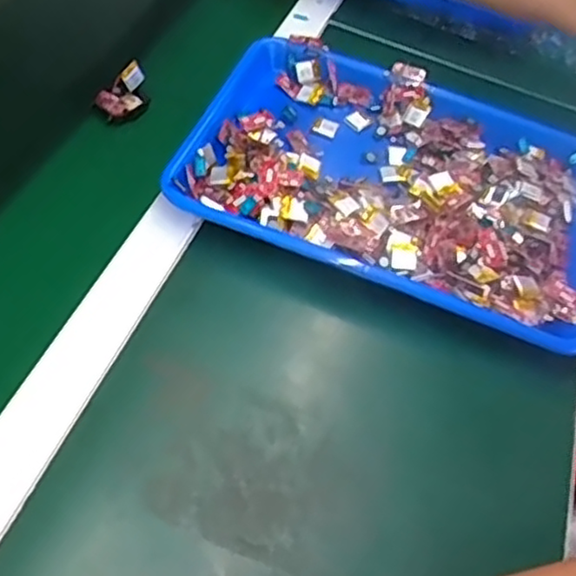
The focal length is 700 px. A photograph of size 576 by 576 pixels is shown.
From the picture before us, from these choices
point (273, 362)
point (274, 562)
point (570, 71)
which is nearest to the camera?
point (274, 562)

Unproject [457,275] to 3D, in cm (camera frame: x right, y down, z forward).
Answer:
(12.1, -0.9, 50.4)

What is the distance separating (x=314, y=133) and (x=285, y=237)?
14.9 centimetres

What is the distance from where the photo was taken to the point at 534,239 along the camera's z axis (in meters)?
0.56

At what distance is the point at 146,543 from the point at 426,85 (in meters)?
0.46

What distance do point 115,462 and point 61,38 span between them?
1.75m

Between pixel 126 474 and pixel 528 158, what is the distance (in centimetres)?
44.3

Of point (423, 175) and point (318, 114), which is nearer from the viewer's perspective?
point (423, 175)

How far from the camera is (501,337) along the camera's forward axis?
19.42 inches

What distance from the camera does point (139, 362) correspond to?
0.45 m

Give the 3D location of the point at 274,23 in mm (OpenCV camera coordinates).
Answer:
(-15, -289, 758)

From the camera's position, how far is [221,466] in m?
0.41

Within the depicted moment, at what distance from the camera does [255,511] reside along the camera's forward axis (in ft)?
1.31

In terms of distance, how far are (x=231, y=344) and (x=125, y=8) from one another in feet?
5.13

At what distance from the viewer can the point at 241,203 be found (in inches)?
20.33

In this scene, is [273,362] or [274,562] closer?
[274,562]

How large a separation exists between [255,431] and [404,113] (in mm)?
341

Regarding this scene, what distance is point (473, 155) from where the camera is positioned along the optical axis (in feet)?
2.03

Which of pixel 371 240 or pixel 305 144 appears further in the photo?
pixel 305 144

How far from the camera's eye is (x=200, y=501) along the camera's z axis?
0.39 m

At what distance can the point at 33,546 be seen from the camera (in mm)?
366

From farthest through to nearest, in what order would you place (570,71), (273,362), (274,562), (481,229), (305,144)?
(570,71), (305,144), (481,229), (273,362), (274,562)

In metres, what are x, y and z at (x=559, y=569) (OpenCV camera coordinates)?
(0.144, 0.150, 0.380)
